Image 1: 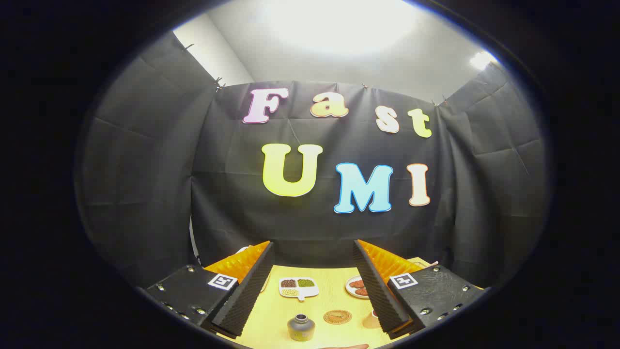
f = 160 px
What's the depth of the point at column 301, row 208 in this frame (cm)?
76.6 cm or so.
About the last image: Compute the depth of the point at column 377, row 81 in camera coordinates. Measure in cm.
About 118.1 cm from the camera.
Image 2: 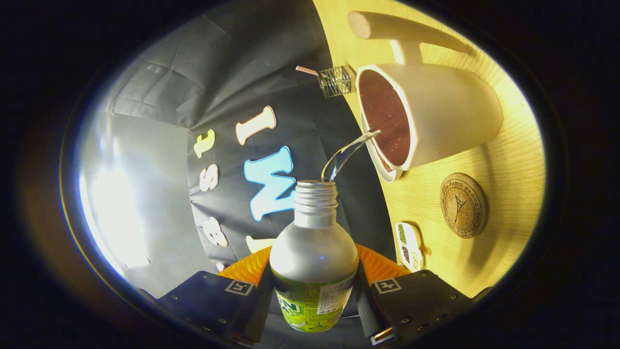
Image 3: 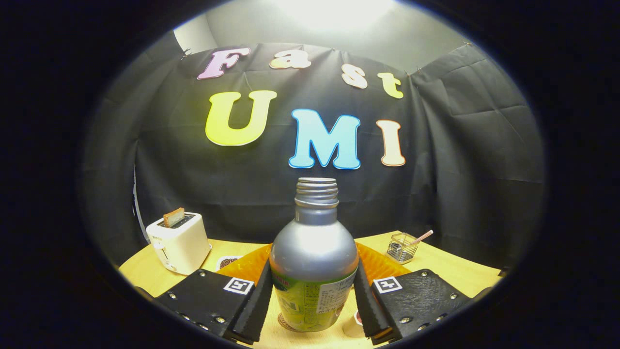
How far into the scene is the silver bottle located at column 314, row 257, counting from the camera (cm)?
8.2 cm or so.
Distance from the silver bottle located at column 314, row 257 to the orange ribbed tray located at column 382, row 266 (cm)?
About 5.3 cm apart.
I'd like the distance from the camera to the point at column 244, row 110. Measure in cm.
Roughly 55.8 cm from the viewpoint.
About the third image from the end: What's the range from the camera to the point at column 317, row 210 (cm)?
The depth is 76.9 cm.
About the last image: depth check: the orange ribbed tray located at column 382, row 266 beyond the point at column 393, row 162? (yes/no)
no
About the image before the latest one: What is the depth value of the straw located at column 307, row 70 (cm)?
Approximately 30.2 cm.
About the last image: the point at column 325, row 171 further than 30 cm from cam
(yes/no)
yes
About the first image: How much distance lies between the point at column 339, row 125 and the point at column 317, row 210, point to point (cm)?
It's about 53.9 cm.
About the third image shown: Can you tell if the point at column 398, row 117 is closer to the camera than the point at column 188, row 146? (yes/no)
no
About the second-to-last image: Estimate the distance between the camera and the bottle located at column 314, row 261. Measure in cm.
8.2 cm, roughly.
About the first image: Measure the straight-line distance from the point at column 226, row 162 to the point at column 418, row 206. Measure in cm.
About 114.6 cm.
